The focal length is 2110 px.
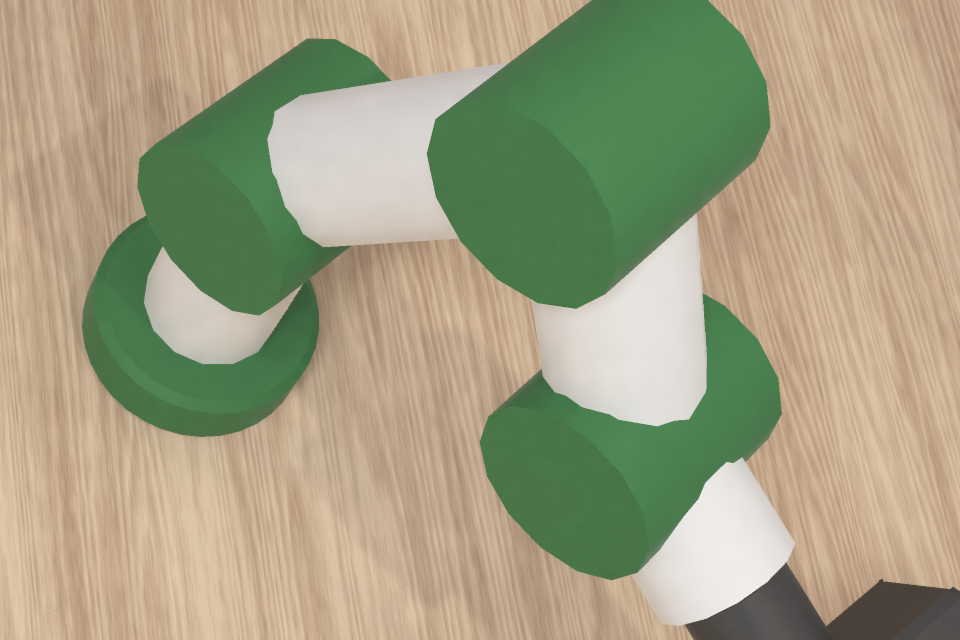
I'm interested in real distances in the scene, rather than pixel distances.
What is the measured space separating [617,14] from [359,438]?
346 millimetres

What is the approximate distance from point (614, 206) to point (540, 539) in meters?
0.19

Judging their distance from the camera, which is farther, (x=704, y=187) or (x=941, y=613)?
(x=941, y=613)

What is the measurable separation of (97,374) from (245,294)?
0.14m

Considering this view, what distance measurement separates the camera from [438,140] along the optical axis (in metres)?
0.69

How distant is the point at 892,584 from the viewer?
2.804ft

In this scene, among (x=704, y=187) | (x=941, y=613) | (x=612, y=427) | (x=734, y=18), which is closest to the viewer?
(x=704, y=187)

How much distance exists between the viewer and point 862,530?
3.477 ft

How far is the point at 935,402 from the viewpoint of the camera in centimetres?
111.1

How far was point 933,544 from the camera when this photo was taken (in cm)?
107.2

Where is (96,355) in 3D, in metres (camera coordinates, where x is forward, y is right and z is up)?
(0.936, -0.170, -0.016)

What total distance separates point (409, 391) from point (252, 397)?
97 millimetres

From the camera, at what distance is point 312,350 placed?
0.96m

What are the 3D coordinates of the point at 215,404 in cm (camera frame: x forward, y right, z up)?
(92.5, -11.6, -3.7)

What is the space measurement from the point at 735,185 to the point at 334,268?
0.24 meters

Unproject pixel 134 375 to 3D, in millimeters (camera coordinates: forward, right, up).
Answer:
(919, -150, -24)

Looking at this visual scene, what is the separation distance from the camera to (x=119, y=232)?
0.98 meters

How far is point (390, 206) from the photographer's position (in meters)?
0.75

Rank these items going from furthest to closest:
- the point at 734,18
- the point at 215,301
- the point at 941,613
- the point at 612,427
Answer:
1. the point at 734,18
2. the point at 215,301
3. the point at 941,613
4. the point at 612,427

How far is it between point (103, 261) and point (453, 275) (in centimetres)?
18.4

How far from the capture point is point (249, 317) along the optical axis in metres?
0.89

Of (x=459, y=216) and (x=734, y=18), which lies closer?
(x=459, y=216)

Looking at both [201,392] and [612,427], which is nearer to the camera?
[612,427]
